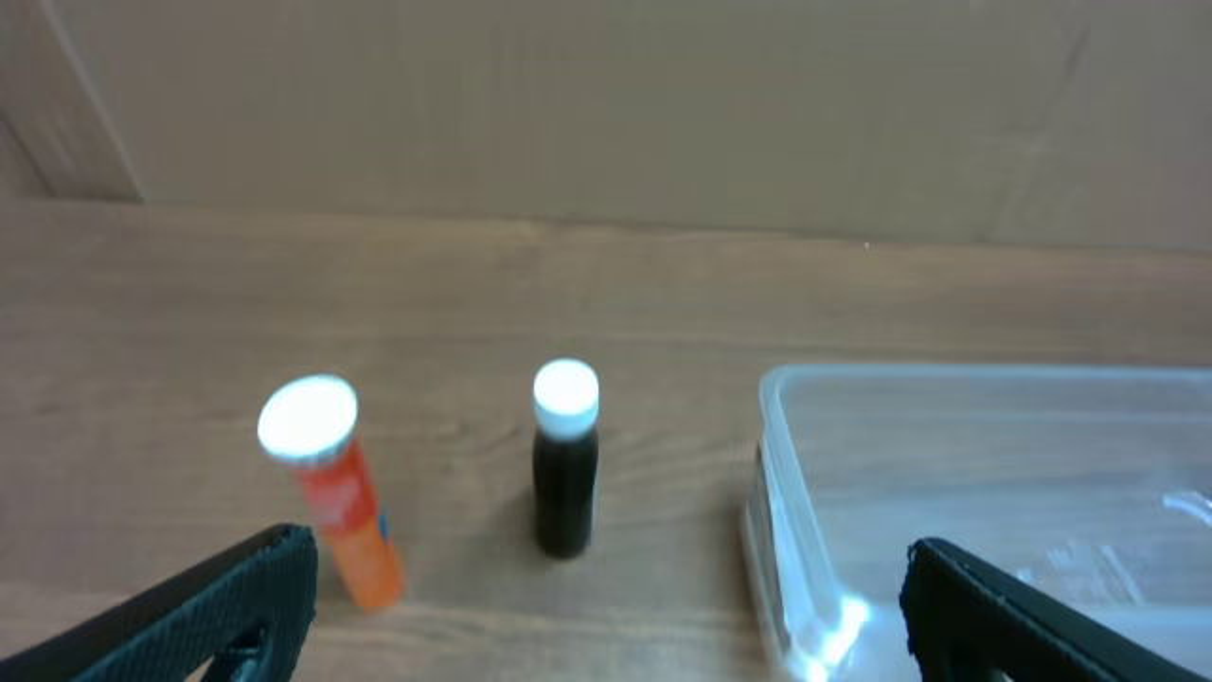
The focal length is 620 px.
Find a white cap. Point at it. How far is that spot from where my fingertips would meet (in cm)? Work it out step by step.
Where the fingertips would meet: pixel (603, 561), depth ≈ 9.5 cm
White cap: pixel (565, 379), depth ≈ 27.8 cm
Forward = object depth − fingertip depth = 27.8 − 9.5 = 18.3 cm
Right of the fingertips ≈ -1.9 cm
Down from the fingertips ≈ -1.8 cm
Total distance = √(forward² + right² + down²) = √(18.3² + (-1.9)² + (-1.8)²) = 18.5 cm
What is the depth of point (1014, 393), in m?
0.319
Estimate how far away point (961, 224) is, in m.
0.593
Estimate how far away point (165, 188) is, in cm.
57.7
